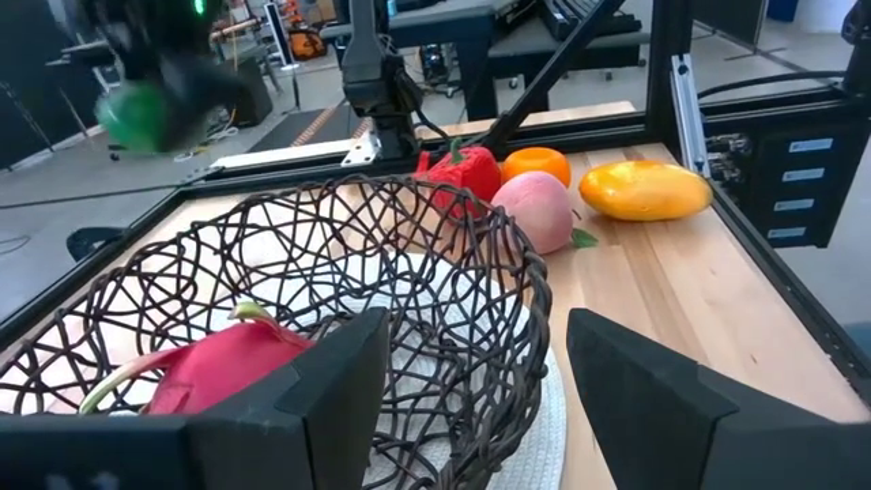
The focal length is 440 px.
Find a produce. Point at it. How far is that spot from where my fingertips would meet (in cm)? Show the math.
Where the fingertips would meet: at (480, 327), depth: about 11.0 cm
Produce: at (636, 189), depth: about 43.4 cm
Forward = object depth - fingertip depth = 43.4 - 11.0 = 32.4 cm
Right of the fingertips: about 18.4 cm
Down from the fingertips: about -7.9 cm
Total distance = sqrt(forward^2 + right^2 + down^2) = sqrt(32.4^2 + 18.4^2 + (-7.9)^2) = 38.1 cm
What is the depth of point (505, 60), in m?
0.895
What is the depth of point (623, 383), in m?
0.079
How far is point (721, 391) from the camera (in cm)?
6.5
